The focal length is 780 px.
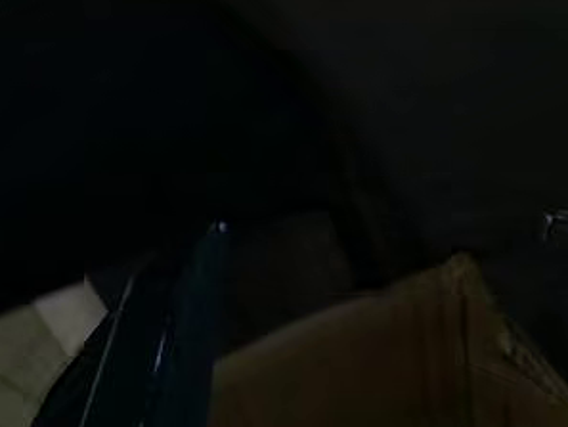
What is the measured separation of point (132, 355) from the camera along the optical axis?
0.266 feet

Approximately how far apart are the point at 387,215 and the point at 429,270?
12.2 centimetres

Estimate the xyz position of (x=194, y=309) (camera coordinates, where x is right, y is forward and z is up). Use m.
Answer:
(-0.010, 0.093, -0.011)

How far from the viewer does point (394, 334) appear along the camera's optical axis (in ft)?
1.399

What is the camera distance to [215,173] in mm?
488

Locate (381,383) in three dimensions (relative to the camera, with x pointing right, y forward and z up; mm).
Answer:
(56, 450, -96)

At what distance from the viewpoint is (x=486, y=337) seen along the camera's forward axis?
1.370 ft

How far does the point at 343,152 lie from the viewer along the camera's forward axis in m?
0.504

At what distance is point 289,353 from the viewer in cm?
40.7

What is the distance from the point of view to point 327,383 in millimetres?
432

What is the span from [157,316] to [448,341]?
38.3 cm

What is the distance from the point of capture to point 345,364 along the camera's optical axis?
1.402 feet

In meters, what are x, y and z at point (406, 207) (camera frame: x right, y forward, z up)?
(0.088, 0.550, 0.005)

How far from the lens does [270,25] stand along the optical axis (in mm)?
485
